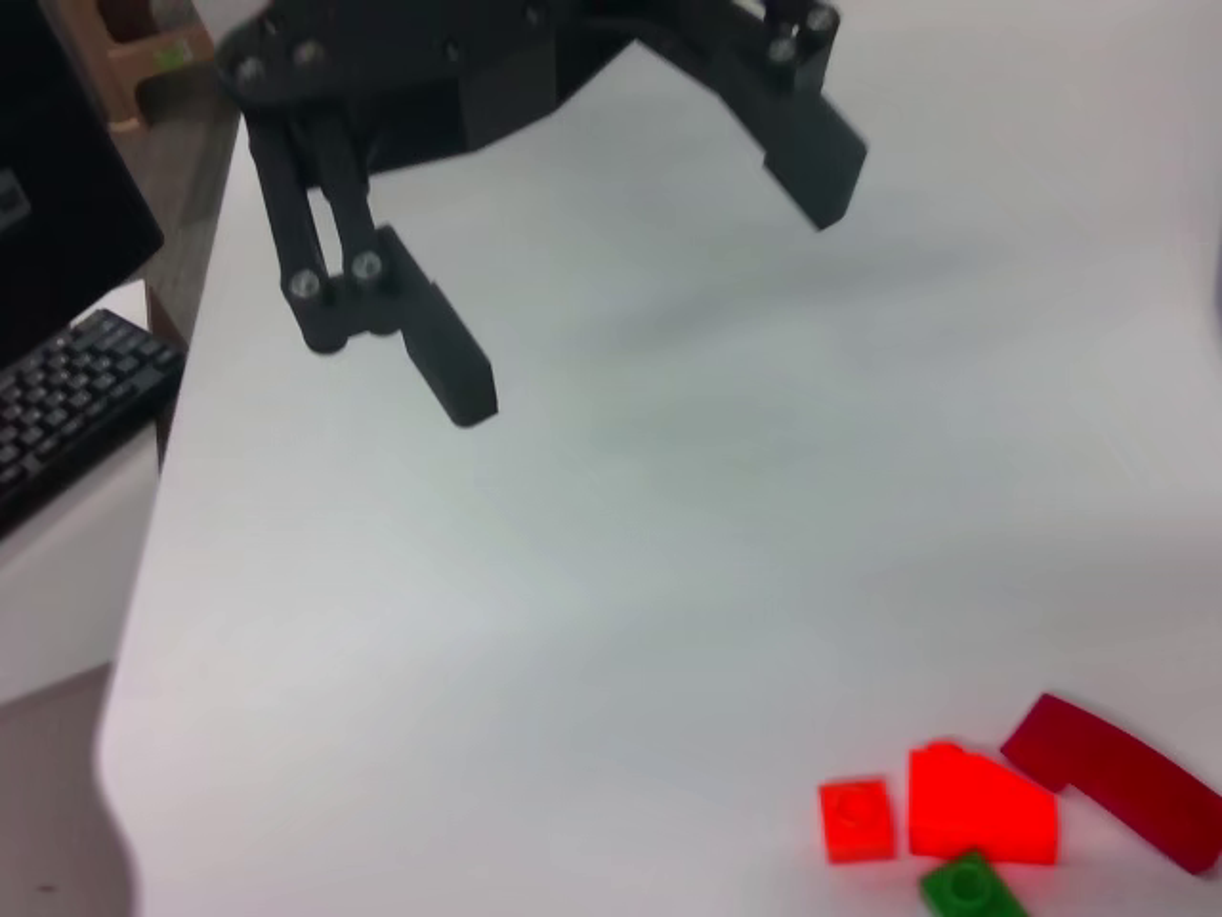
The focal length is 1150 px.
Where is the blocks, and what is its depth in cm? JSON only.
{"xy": [993, 805], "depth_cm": 25.8}
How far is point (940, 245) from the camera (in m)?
0.398
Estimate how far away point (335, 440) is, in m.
0.411
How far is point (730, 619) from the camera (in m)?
0.321
